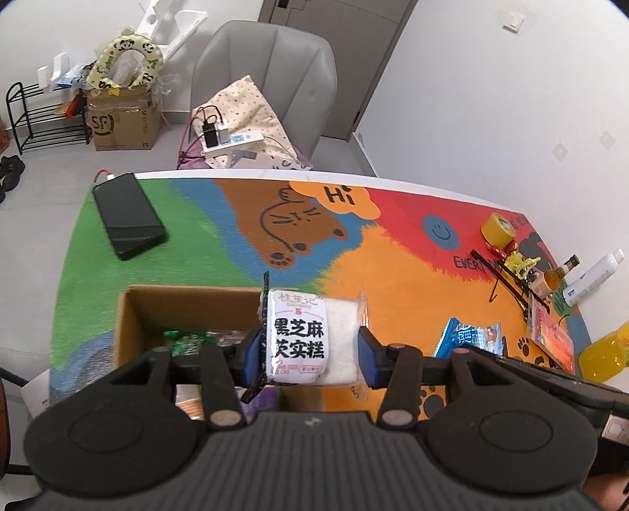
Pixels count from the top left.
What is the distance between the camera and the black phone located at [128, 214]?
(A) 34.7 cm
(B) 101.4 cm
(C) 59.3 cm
A
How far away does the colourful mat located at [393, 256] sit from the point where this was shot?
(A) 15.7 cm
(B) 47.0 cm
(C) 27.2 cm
B
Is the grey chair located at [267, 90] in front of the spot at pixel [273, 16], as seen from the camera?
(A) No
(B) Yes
B
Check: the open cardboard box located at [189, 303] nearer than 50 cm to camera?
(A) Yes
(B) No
A
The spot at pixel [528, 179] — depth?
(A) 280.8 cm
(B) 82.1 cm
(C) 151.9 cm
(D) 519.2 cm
B
